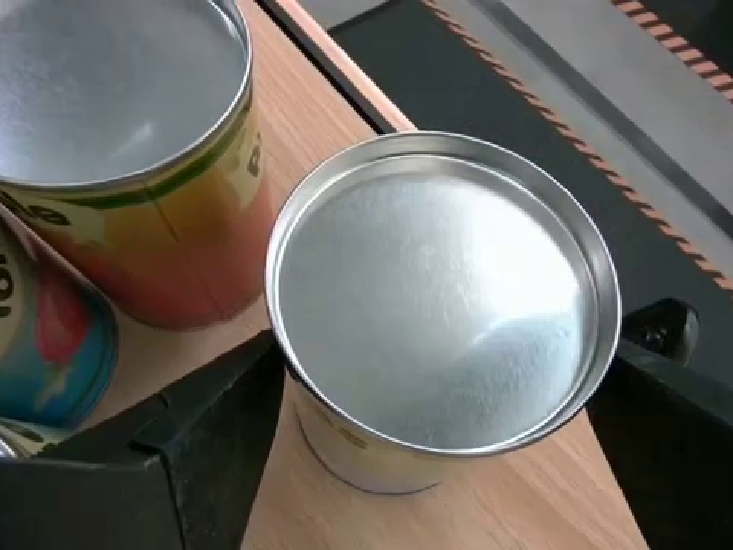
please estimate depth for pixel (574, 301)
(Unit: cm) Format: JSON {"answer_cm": 9.1}
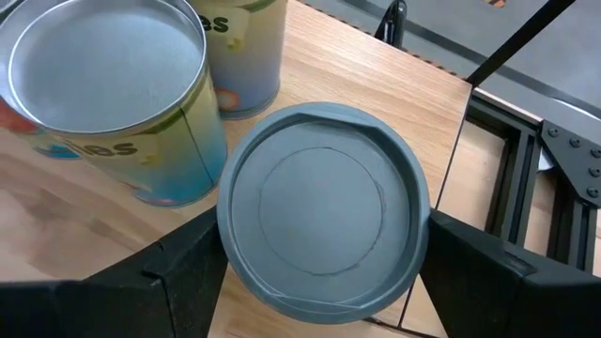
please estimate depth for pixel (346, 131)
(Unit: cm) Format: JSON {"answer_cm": 9.9}
